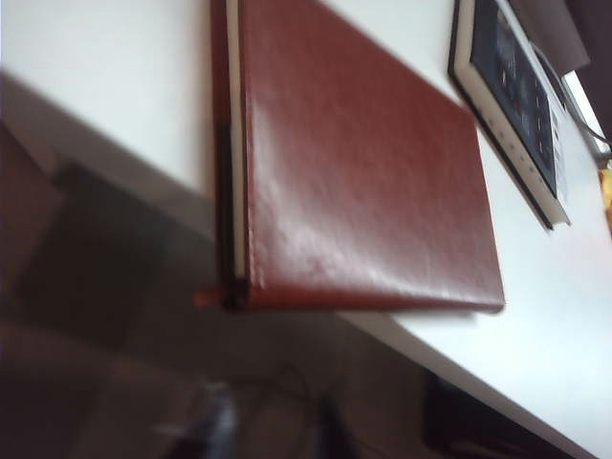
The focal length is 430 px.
Input: Does the red book located at <354, 163> appear on the left or right relative to the tool tip?
Output: right
Input: How far is the fingertip position from the black book located at <516, 104>? Use centimeters. Round it.
Output: 42cm
Input: How far forward of the tool tip is the red book located at <354, 163>, along the tool axis? Use centimeters. Round it.
Output: 12cm
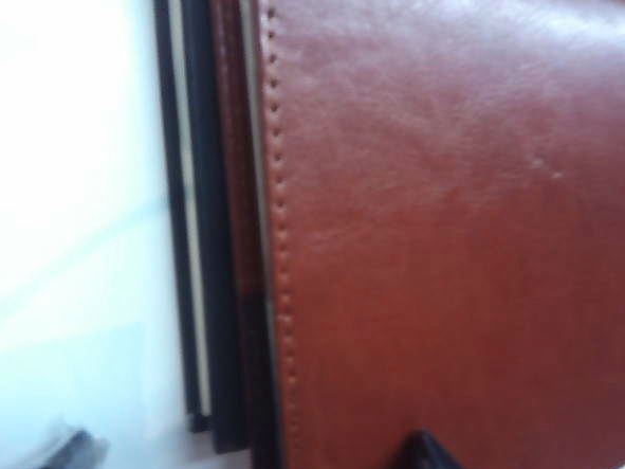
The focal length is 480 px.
Input: Does the red book located at <444, 234> appear on the left or right relative to the tool tip?
Output: right
Input: How far is the fingertip position from the black book located at <221, 318>? Use centimeters. Round it.
Output: 3cm
Input: How far forward of the tool tip is the red book located at <444, 234>, along the tool axis? Use centimeters. Round it.
Output: 3cm
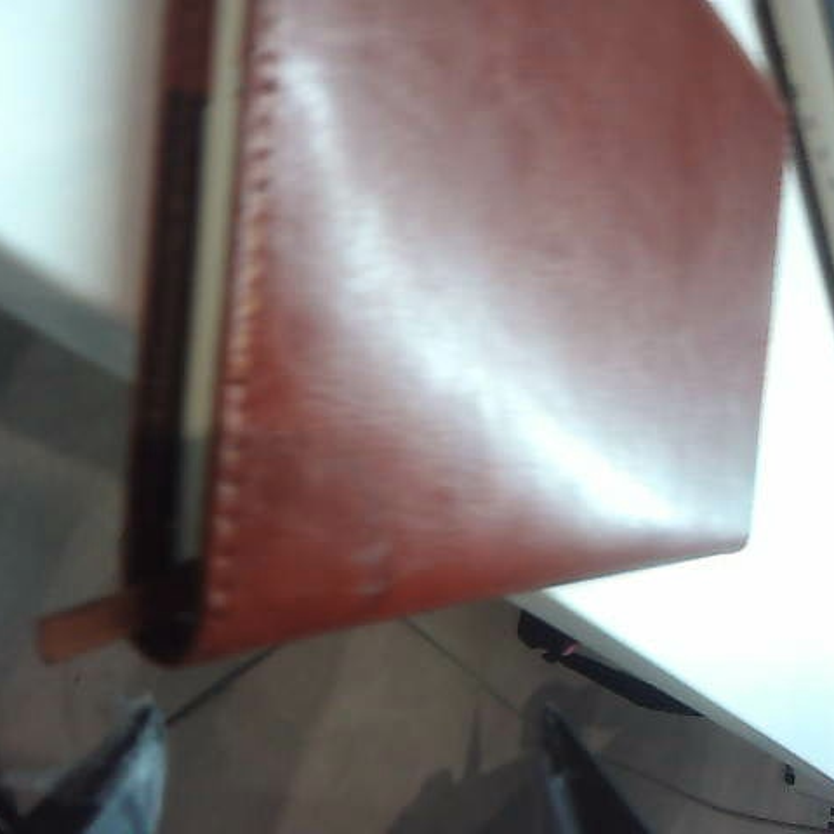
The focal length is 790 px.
Input: Does the red book located at <492, 315> appear on the left or right relative to the tool tip?
Output: right
Input: How far forward of the tool tip is the red book located at <492, 315>, along the tool axis? Use centimeters. Round it.
Output: 6cm
